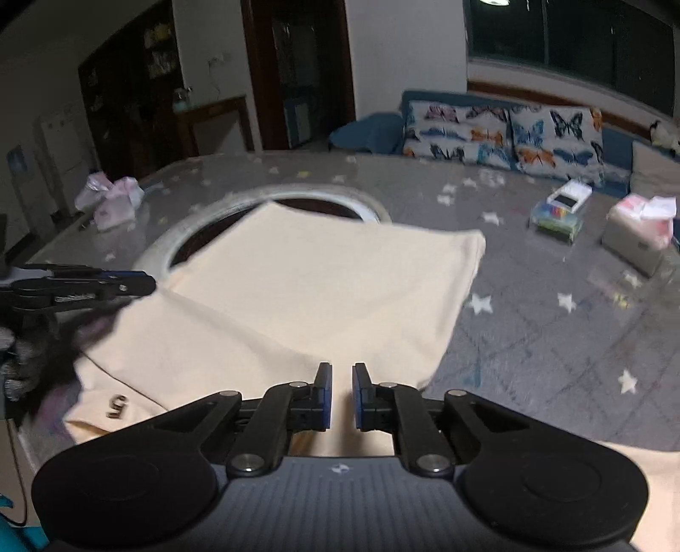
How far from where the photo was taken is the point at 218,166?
659mm

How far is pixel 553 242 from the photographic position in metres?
0.302

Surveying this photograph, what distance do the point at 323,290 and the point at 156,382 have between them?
0.152 m

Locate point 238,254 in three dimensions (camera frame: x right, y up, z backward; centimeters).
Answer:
(-10.9, 4.3, -32.5)

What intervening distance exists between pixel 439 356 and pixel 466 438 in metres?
0.133

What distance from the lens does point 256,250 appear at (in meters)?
0.328

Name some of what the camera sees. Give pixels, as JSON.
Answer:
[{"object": "small clear case", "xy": [557, 212]}, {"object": "white tissue box", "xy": [638, 238]}]

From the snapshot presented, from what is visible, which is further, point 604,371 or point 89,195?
point 89,195

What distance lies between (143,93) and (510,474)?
4.166 meters

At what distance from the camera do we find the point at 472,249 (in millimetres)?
275

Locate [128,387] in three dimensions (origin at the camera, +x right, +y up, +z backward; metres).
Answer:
(-0.157, -0.069, -0.188)

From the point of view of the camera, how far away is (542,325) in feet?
0.701

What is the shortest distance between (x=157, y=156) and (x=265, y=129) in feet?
4.273

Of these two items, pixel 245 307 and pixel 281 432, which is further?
pixel 245 307

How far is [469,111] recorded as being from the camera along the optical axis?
1.521 metres

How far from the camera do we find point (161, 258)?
35.6 centimetres

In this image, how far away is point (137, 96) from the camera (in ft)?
8.553

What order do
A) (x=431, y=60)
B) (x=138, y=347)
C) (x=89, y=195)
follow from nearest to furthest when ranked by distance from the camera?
(x=138, y=347)
(x=89, y=195)
(x=431, y=60)
